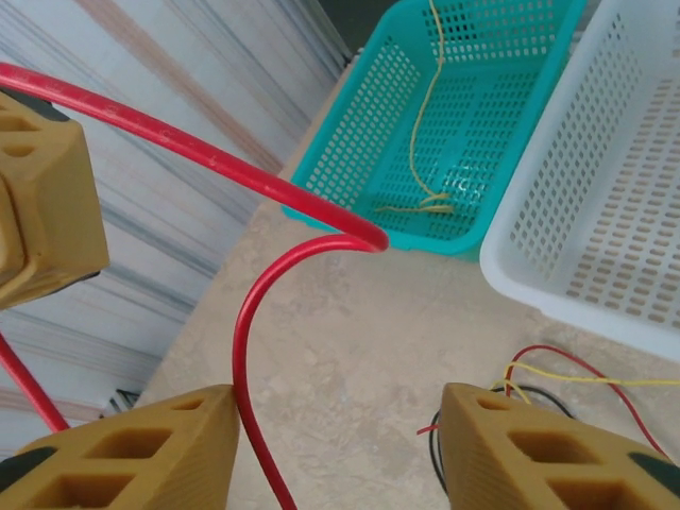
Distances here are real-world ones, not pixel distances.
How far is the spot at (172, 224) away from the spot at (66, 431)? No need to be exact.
roughly 67 cm

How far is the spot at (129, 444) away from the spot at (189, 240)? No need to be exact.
roughly 68 cm

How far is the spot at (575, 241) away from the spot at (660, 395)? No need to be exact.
roughly 14 cm

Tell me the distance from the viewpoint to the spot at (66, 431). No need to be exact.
roughly 7 cm

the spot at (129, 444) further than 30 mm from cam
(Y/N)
Y

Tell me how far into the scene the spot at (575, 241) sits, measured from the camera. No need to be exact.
roughly 39 cm

